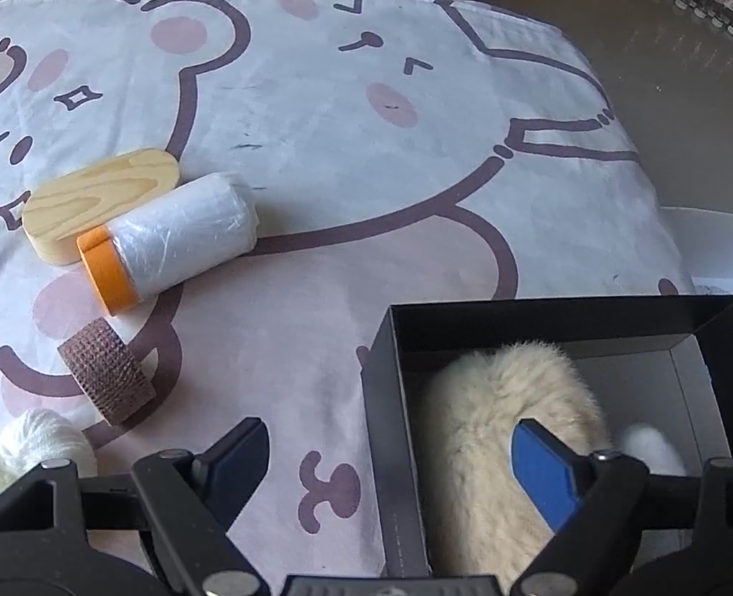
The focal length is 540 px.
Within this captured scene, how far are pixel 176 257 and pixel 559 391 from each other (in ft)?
0.58

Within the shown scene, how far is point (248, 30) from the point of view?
14.71 inches

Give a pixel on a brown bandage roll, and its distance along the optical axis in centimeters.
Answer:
[107,373], 19.8 centimeters

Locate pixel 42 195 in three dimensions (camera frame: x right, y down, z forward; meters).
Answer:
(-0.179, -0.056, 0.254)

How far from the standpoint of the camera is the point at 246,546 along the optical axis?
0.694 feet

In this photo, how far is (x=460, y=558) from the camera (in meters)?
0.17

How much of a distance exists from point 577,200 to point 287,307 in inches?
8.24

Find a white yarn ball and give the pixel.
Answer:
(24, 456)

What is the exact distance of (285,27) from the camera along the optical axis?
1.250 ft

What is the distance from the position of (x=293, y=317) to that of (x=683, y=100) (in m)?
0.87

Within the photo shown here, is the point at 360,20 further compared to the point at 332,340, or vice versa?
the point at 360,20

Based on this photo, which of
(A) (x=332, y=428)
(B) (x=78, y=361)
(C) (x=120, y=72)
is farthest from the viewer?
(C) (x=120, y=72)

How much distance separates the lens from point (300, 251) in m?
0.29

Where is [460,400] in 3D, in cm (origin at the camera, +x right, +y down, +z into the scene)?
(3.5, 3.8, 19.6)

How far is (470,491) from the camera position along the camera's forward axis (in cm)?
17.5

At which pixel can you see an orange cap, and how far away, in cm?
(109,271), 22.3 cm

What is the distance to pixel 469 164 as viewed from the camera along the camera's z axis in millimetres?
340

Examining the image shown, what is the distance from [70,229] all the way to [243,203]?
0.10 meters

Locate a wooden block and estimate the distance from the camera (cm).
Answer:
(100, 203), 25.7 cm

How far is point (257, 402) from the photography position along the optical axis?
243 mm

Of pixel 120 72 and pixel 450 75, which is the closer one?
pixel 120 72
